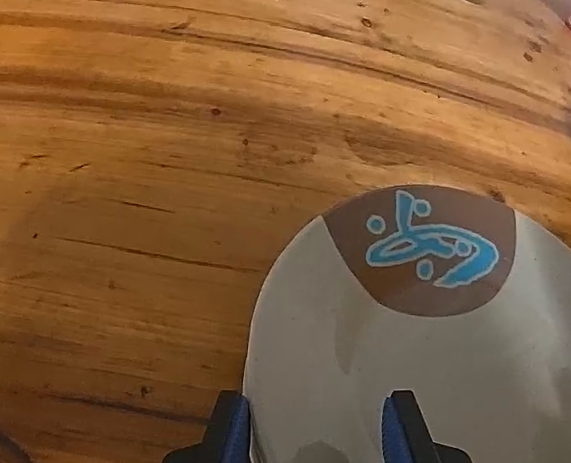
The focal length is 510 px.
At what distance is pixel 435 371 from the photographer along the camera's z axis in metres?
0.141

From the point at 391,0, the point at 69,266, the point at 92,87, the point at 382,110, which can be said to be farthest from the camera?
the point at 391,0

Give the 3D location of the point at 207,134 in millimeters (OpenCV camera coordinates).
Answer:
(-36, -45, 232)

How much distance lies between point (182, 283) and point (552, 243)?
13.7cm

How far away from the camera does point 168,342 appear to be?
0.167m

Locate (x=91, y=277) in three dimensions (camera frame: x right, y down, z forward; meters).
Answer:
(-0.071, 0.016, 0.176)

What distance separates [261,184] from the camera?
0.219 meters

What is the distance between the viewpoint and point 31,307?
16.4cm

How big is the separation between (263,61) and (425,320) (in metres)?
0.185

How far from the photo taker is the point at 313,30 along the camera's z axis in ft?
1.022

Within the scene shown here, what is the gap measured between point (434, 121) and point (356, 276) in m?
0.158

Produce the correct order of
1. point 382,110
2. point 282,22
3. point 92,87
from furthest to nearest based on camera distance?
point 282,22 > point 382,110 > point 92,87

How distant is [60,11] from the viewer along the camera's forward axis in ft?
0.929

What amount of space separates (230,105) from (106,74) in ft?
0.227

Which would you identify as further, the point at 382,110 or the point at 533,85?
the point at 533,85

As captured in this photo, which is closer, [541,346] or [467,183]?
[541,346]

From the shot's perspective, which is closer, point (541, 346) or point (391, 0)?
point (541, 346)

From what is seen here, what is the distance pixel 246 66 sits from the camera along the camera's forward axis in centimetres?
27.1

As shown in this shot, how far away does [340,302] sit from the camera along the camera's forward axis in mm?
142

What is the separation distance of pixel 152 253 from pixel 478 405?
0.412ft

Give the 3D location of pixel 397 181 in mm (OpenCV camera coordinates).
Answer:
(52, -24, 235)

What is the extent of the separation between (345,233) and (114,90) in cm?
15.3

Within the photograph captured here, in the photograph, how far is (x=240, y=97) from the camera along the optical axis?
0.253 metres
